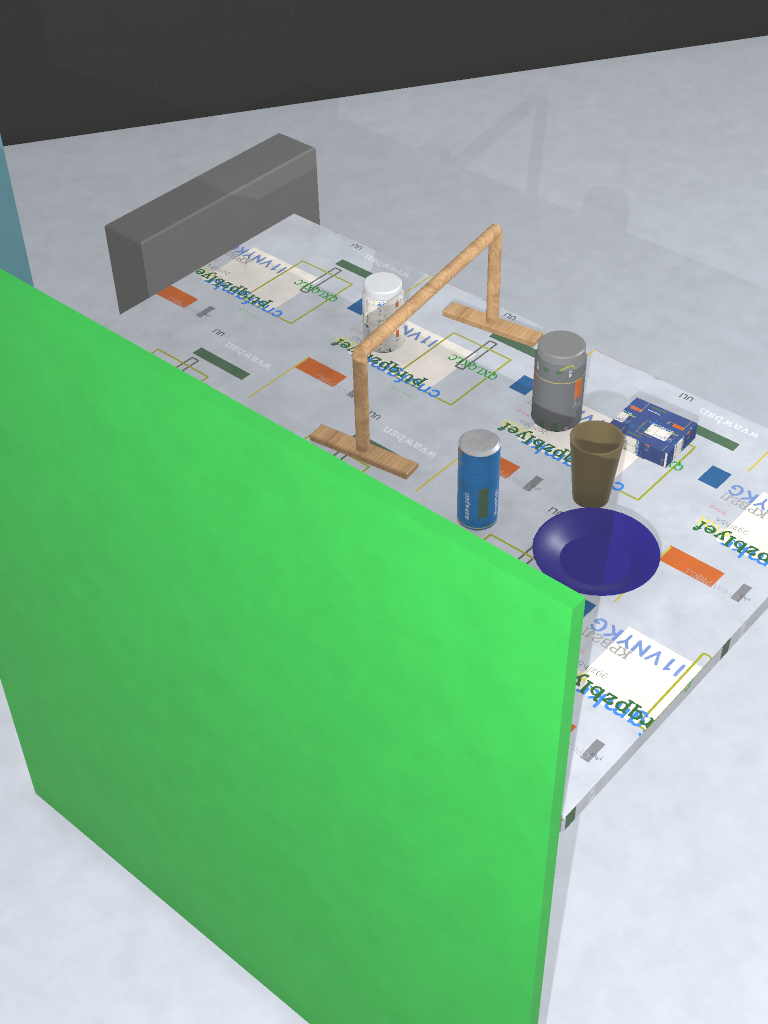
Looking through the camera, the plate at column 596, row 551 is about 179 cm away.
The point at column 607, row 574 is at a depth of 176 cm.
As for the jar at column 381, row 306 and the can at column 478, row 479, the farther away is the jar.
Comparing how far the point at column 351, row 326 and the point at column 607, row 347 are from the camera, the farther is the point at column 607, row 347.
The point at column 359, row 432 appears at a camera distance of 191 cm.
The point at column 586, row 569 sits 177 cm from the camera.
